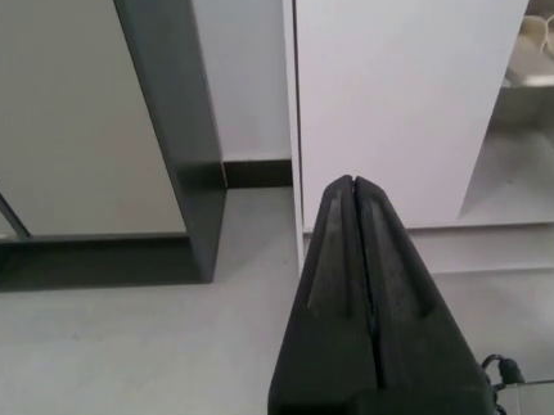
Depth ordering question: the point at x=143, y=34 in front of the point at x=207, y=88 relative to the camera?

Yes.

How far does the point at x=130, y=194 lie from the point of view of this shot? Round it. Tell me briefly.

Approximately 62 cm.

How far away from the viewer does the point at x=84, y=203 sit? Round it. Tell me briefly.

Roughly 64 cm.

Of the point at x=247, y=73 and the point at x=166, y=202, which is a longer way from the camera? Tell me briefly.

My answer is the point at x=247, y=73.

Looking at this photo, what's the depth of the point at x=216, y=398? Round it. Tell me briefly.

Approximately 63 cm.

